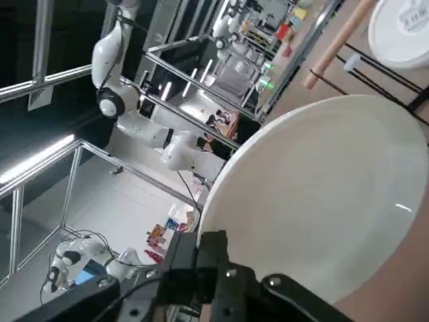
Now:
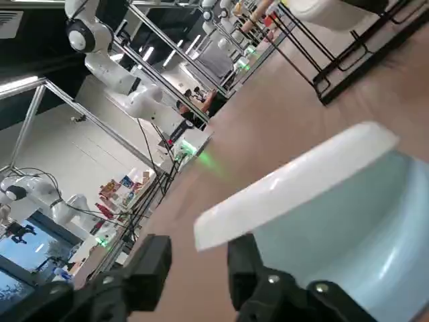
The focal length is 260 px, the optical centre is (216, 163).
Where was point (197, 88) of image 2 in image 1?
[219, 110]
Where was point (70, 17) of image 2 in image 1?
[98, 87]
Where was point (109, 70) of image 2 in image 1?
[142, 128]
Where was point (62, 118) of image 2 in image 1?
[99, 166]
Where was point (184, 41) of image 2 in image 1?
[198, 69]
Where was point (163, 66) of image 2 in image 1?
[183, 96]
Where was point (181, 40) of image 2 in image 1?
[195, 69]
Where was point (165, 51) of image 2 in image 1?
[182, 83]
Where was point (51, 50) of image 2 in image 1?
[81, 107]
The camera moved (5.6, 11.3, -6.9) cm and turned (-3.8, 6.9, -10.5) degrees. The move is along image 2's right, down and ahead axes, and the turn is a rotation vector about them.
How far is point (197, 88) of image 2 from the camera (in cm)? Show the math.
Same point in image 1: (219, 110)
Lens distortion: small
Without the rotation = (219, 110) rotated by (3.8, -6.9, 10.5) degrees = (199, 90)
Shift in x = 199 − 197 = 2 px, too small to triangulate
Depth by eye ≈ 671.6 cm
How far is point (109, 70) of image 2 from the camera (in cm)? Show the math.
Same point in image 1: (142, 128)
Lens distortion: small
Without the rotation = (142, 128) rotated by (3.8, -6.9, 10.5) degrees = (116, 92)
Shift in y = 92 − 70 = 22 px
Pixels from centre = 92 − 163 = -71 px
Depth = (focal length × move down − pixels from centre × move ahead) / shift = (260 × 11.3 − (-71) × (-6.9)) / 22 = (2938 − 489.9) / 22 = 2448.1 / 22 = 111.3 cm
